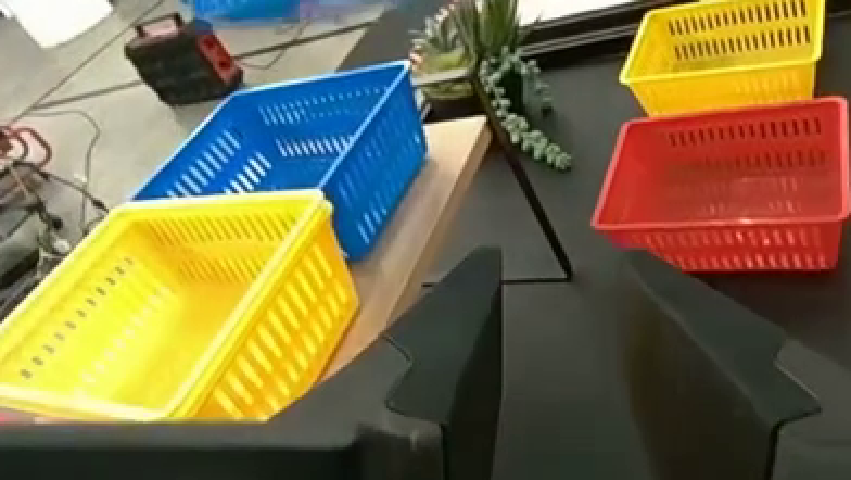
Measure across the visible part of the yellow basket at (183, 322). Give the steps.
Physical size ≈ 16.3 cm
Edges: (6, 320), (357, 300)
Size in pixels = √((357 − 6)² + (320 − 300)²) = 352 px
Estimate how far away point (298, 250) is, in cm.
28.8
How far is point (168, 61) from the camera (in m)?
3.597
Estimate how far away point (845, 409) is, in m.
0.059
